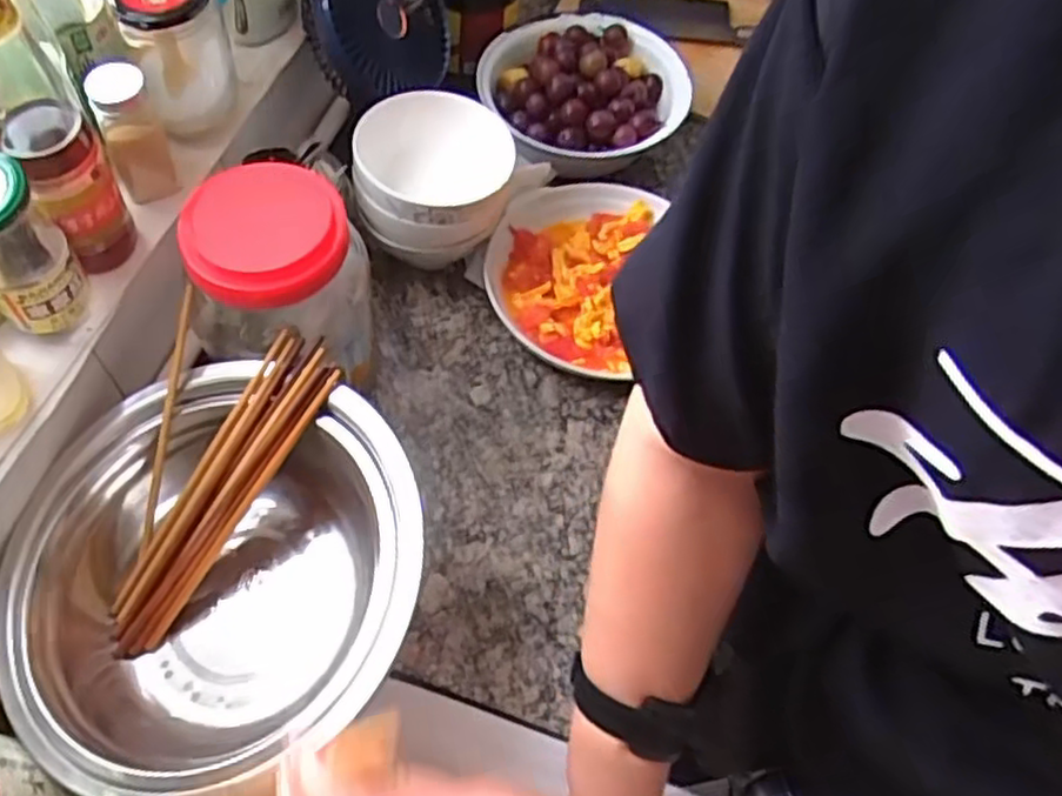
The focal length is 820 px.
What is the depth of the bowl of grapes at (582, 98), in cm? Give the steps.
Edge pixels: (476, 93), (693, 93)
True size ~ 22.1 cm
Apparent size = 693 - 476 = 217 px
Depth = focal length * true size / apparent size = 820 * 22.1 / 217 = 83.5 cm
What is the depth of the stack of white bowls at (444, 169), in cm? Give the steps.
Edge pixels: (434, 90), (434, 268)
True size ~ 16.2 cm
Apparent size = 268 - 90 = 178 px
Depth = focal length * true size / apparent size = 820 * 16.2 / 178 = 74.6 cm
